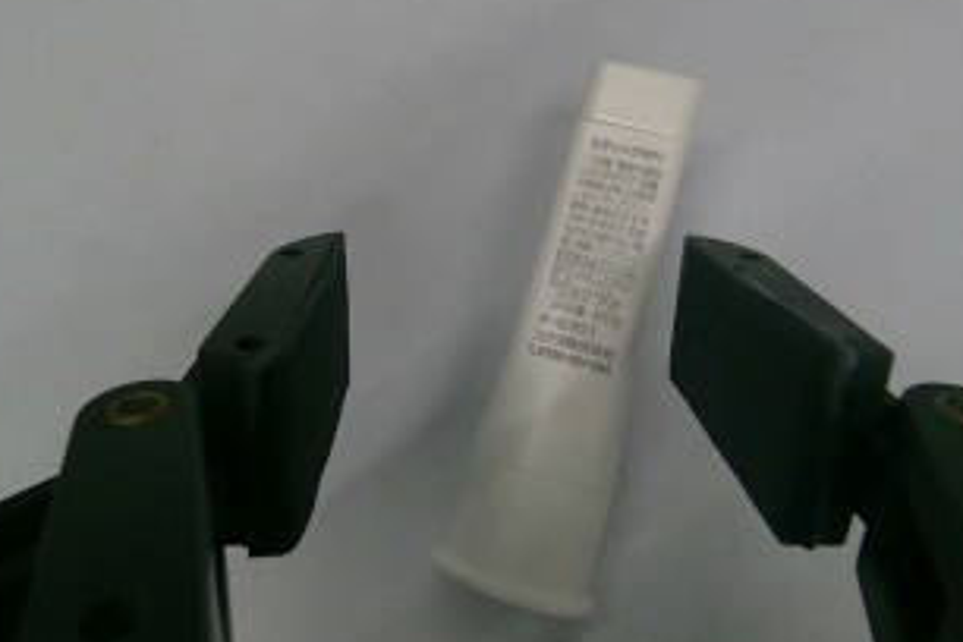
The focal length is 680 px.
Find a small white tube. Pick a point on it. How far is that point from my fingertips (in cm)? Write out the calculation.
Where the fingertips would meet: at (530, 319), depth ≈ 11.2 cm
Small white tube: at (517, 549), depth ≈ 10.2 cm
Ahead = object depth - fingertip depth = 10.2 - 11.2 = -1.0 cm
Right of the fingertips ≈ -0.3 cm
Down from the fingertips ≈ 3.4 cm
Distance = sqrt(ahead^2 + right^2 + down^2) = sqrt((-1.0)^2 + (-0.3)^2 + 3.4^2) = 3.6 cm
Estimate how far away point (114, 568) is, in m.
0.05
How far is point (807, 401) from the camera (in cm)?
7.6
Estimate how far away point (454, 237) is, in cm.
13.4
